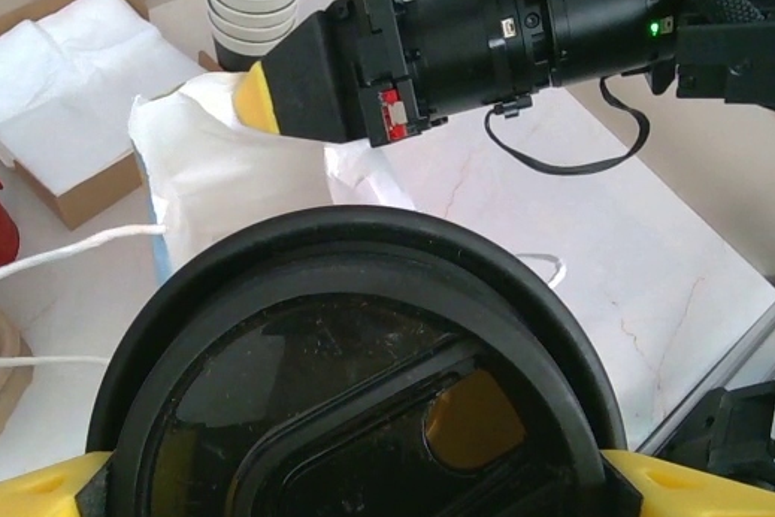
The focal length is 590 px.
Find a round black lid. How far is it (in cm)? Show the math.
Location: (357, 443)
Opposite edges: (96, 415), (609, 415)
Size in pixels = 609 - 96 = 513 px
Actual size ≈ 8.1 cm
Depth = focal length · actual size / size in pixels = 590 · 8.1 / 513 = 9.3 cm
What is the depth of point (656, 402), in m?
0.57
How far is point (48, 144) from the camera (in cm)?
53.4
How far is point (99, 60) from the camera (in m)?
0.59
